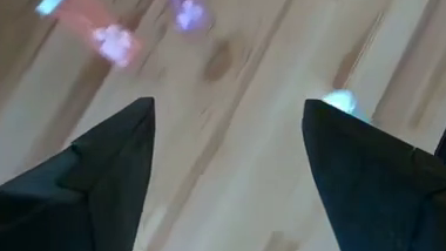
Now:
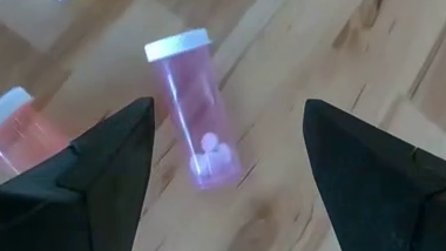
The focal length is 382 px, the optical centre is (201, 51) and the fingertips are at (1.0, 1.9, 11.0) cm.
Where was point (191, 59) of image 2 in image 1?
out of view
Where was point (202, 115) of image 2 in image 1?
out of view
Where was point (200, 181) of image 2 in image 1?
[183, 30]
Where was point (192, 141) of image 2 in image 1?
[178, 5]
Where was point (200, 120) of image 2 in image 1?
out of view
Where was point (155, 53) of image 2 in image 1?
out of view
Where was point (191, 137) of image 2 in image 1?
[177, 2]
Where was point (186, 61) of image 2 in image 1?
out of view
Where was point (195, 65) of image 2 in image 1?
out of view
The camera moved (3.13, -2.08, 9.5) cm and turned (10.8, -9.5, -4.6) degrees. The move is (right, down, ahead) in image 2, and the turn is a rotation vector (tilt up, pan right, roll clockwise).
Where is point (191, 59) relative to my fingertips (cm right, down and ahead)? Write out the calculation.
Match in image 1: out of view, so can't triangulate
Depth ≈ 16.3 cm
Right of the camera = (x - centre x) × depth / focal length = (191 - 201) × 16.3 / 382 = -0.4 cm
Down from the camera = (y - centre y) × depth / focal length = (59 - 51) × 16.3 / 382 = 0.3 cm
Offset = (right, down, depth) - fingertips = (-0.4, 0.3, 16.3) - (1.0, 1.9, 11.0) = (-1.4, -1.6, 5.3) cm
Is that point where the fingertips would close? no
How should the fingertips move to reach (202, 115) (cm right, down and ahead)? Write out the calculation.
Match in image 1: out of view, so can't triangulate
Depth ≈ 16.5 cm
Right of the camera = (x - centre x) × depth / focal length = (202 - 201) × 16.5 / 382 = 0.0 cm
Down from the camera = (y - centre y) × depth / focal length = (115 - 51) × 16.5 / 382 = 2.8 cm
Offset = (right, down, depth) - fingertips = (0.0, 2.8, 16.5) - (1.0, 1.9, 11.0) = (-1.0, 0.9, 5.5) cm
Is that point where the fingertips would close? no
